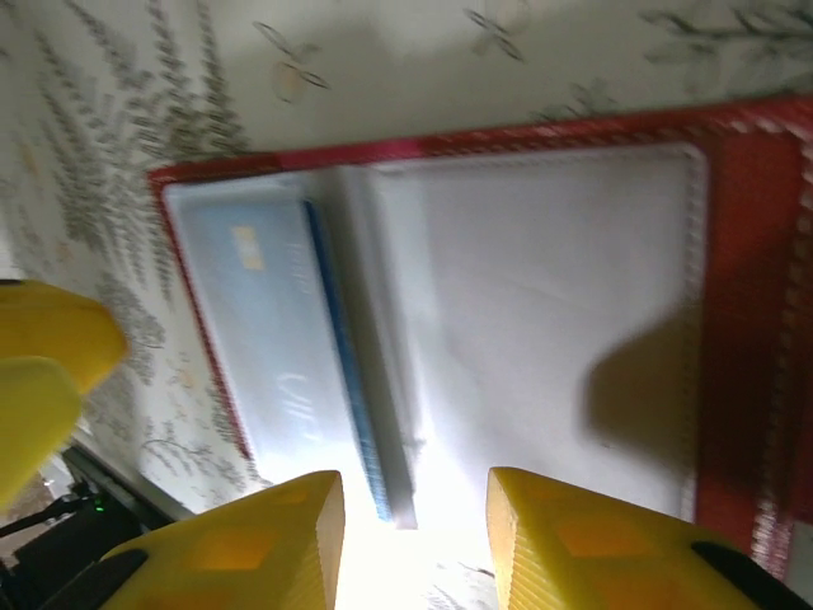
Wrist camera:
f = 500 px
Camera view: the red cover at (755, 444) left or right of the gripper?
Going by the photo, right.
